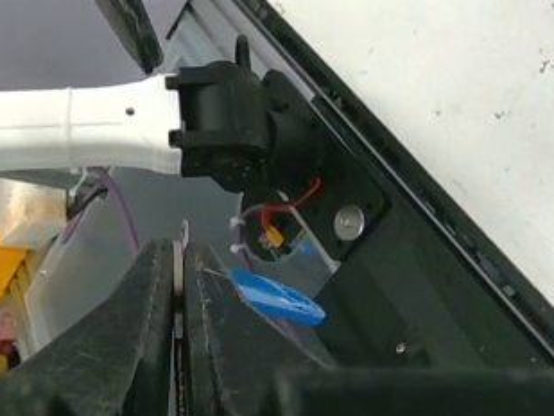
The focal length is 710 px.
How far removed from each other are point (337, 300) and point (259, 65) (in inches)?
9.88

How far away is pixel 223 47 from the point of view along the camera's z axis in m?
0.74

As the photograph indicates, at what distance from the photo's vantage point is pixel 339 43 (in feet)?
2.04

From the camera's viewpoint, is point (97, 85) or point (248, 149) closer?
point (248, 149)

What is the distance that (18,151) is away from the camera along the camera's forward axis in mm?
500

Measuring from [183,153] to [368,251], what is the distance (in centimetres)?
16.6

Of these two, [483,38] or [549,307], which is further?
[483,38]

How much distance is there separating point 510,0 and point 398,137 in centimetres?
12.6

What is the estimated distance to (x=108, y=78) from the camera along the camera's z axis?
2.726ft

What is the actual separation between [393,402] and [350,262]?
21.56 inches

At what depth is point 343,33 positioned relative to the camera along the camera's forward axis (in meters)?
0.62

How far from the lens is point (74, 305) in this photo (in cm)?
88.9

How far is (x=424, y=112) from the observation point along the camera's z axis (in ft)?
1.80

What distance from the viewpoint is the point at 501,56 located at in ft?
1.67

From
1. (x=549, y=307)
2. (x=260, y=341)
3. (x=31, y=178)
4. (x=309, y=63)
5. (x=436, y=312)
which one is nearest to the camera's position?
(x=260, y=341)

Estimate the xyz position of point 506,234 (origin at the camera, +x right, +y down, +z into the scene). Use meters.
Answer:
(0.150, 0.016, 0.487)

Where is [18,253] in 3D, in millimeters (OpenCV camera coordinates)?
(-371, 66, 985)

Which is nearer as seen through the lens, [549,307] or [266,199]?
[549,307]

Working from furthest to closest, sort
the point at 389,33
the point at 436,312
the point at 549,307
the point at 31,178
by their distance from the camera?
the point at 31,178 → the point at 389,33 → the point at 436,312 → the point at 549,307

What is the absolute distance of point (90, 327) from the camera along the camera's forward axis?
0.305 ft

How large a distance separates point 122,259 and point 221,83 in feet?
1.18

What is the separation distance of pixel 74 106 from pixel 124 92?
0.04 m

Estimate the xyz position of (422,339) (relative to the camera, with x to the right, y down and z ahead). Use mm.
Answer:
(101, 93, 522)
